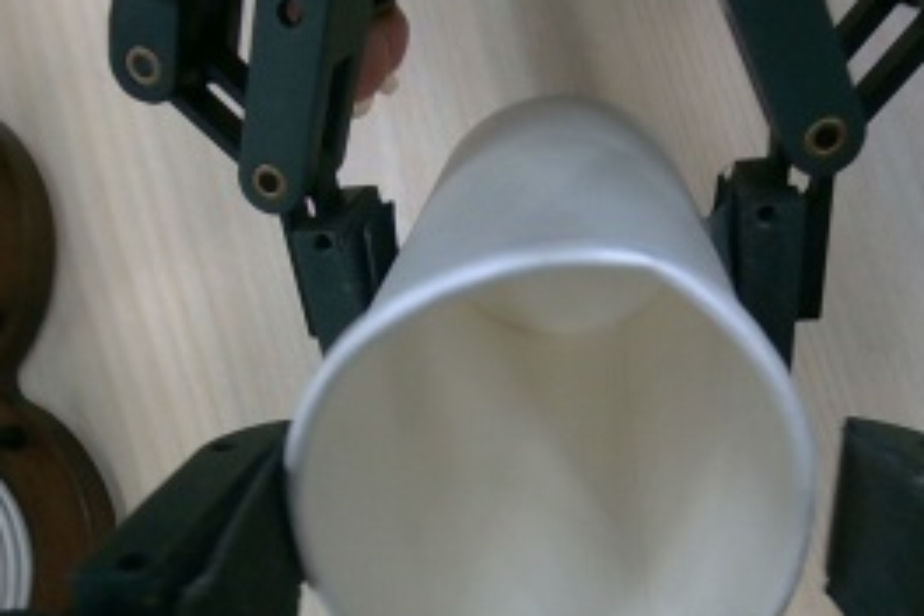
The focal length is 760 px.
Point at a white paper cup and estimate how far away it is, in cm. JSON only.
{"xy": [551, 470], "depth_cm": 12.6}
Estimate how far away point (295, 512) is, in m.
0.084
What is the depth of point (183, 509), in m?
0.073
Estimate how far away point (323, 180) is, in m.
0.096
